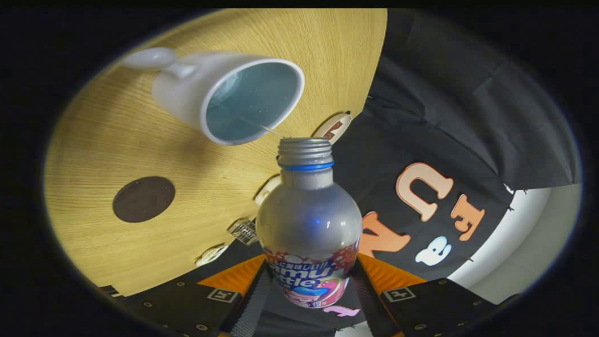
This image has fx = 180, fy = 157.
**I'd like the distance from the camera to pixel x=313, y=193. Give it in inches. Number only.**
3.7

**Along the viewing direction, how far away is pixel x=302, y=161? Give it in inches. Number only.**
3.6

**How far away from the viewer does pixel x=332, y=256 sit? Give it in inches. Number only.**
3.5

**Along the viewing direction, how far away is pixel x=404, y=260? Give it in inches. Number only.**
24.2

**Can you tell how far pixel x=427, y=267 is from the camera? Give it in inches. Number only.**
22.6

**Give me the direct distance from pixel x=281, y=226 to pixel x=404, y=260. Give it in inches. Number only.**
32.8

**Pixel x=357, y=234 is how far from the camera? Give it in inches. Number only.**
3.8

**Distance, pixel x=427, y=267 to pixel x=357, y=234? Give it in inches. Number only.**
35.0

